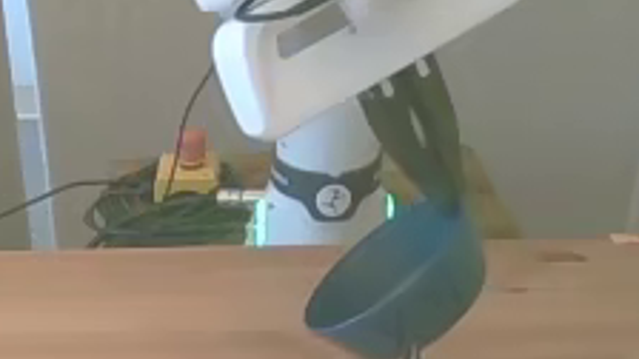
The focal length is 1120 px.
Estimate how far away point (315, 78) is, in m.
0.65
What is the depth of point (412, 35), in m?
0.67
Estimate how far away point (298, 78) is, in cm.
64.9
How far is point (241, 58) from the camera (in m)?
0.63
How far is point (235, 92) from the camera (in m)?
0.66
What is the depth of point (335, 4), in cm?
65.4
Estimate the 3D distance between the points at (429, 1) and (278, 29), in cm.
9.9
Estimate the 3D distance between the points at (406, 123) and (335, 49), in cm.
6.7
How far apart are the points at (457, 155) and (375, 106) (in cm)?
6.3
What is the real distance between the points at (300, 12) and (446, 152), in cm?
13.0
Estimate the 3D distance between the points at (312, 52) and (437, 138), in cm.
10.1
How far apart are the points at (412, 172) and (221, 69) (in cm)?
14.0
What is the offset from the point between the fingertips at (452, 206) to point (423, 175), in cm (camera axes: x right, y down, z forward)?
-2.2, -1.8, -1.7
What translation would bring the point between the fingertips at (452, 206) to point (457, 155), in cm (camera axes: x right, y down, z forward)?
0.0, -3.0, -1.6
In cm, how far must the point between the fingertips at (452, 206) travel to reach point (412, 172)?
3.5
